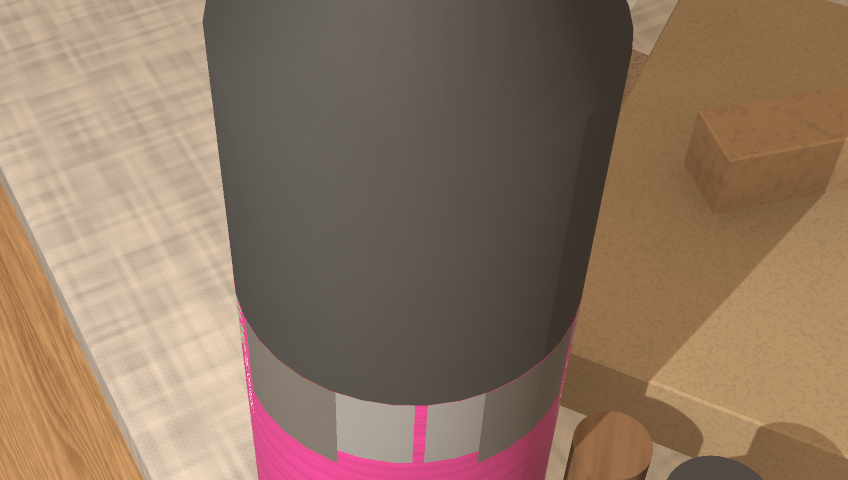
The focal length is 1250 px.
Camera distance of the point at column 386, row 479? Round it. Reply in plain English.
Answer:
The point at column 386, row 479 appears at a camera distance of 12in.
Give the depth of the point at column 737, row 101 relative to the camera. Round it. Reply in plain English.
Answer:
The distance between the camera and the point at column 737, row 101 comes out to 19in.
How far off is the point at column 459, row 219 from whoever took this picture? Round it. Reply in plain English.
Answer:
In camera coordinates, the point at column 459, row 219 has a depth of 9in.
